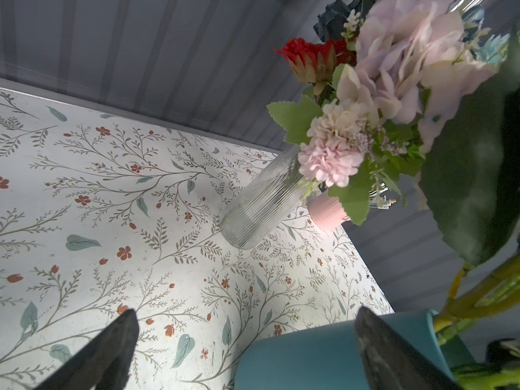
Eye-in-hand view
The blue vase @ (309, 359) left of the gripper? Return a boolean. False
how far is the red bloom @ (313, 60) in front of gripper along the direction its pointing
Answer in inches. 7.1 inches
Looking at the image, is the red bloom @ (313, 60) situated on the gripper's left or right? Right
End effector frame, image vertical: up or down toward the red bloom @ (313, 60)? Up
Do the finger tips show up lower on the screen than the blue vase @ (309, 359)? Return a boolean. False
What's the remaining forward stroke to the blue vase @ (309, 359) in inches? 2.0 inches
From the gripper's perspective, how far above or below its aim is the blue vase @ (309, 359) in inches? 5.0 inches down
